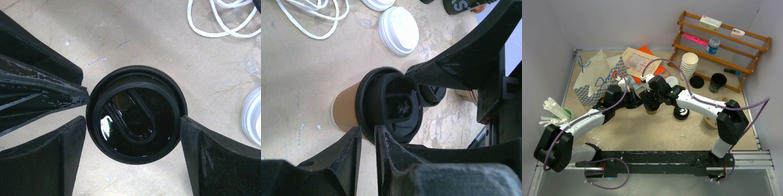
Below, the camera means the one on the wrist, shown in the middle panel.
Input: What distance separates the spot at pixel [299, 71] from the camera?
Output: 215 mm
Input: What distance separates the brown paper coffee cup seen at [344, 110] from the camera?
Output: 197 mm
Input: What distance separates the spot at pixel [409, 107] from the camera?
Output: 187 mm
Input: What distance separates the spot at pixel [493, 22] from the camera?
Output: 129 mm
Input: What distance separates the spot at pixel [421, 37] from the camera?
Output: 395 mm
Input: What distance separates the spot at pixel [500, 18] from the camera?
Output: 123 mm
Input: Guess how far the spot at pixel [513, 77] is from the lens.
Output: 141 mm
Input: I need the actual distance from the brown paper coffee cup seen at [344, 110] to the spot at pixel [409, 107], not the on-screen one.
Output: 73 mm
